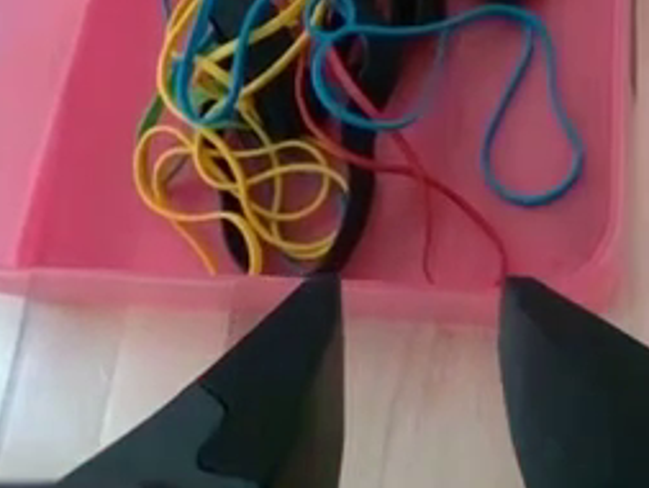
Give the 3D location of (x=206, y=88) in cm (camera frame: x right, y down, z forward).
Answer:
(-4.1, -5.5, 28.9)

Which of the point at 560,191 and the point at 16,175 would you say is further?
the point at 16,175

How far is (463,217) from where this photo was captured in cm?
25.8

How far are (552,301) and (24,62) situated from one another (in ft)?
0.99

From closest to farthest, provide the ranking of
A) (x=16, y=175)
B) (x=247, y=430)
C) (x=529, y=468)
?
(x=247, y=430), (x=529, y=468), (x=16, y=175)

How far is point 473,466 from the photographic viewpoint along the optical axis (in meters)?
0.24

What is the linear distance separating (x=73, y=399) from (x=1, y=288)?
0.05 meters

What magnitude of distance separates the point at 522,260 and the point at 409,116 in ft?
0.18

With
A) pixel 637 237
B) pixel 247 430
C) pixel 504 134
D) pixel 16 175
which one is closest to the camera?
pixel 247 430

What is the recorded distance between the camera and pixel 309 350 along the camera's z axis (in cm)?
8.3

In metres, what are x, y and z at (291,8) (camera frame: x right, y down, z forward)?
(-0.011, -0.076, 0.263)

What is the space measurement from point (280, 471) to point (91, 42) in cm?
32.9

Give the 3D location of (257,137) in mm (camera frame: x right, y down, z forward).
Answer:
(-23, -37, 284)

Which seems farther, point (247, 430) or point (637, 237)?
point (637, 237)

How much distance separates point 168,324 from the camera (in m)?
0.30

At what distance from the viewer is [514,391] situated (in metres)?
0.10

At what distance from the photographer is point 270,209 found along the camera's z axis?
28.3 cm

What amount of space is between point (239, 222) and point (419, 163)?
0.200 feet

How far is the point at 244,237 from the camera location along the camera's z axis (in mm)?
269

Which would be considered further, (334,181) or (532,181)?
(334,181)

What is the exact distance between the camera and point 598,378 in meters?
0.08

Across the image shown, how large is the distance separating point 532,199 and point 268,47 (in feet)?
0.32

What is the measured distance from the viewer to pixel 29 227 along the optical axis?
1.114ft
